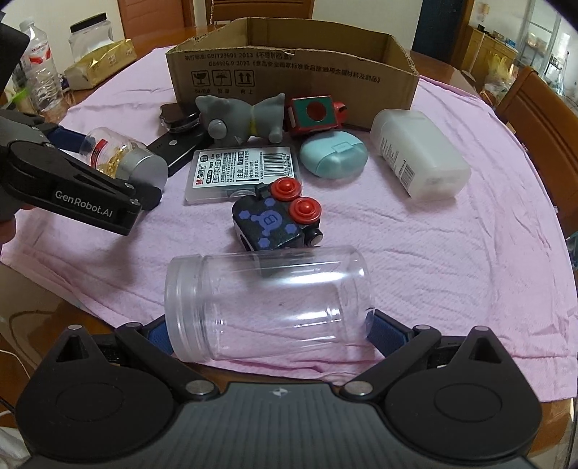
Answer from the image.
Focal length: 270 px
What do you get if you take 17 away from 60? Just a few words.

It's 43

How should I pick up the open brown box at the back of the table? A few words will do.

Hold both sides, keep it upright

is the red cube @ (314, 115) closer than 0.4 m to the camera
(yes/no)

yes

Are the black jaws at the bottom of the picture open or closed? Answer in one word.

Open

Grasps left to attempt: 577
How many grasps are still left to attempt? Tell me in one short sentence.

There are 577 grasps left to attempt.

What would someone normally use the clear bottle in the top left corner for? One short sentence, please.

It is normally used for holding a drink or another liquid.

Which one is closer to the lens, the spot @ (242, 115) or the worktop @ (470, 289), in this image? Use a full sentence.

Weighing the spot @ (242, 115) against the worktop @ (470, 289) for camera distance, the nearer is the worktop.

What distance separates the box @ (293, 69) from the camera? Use a full sentence.

The camera sees the box @ (293, 69) at a depth of 0.208 m.

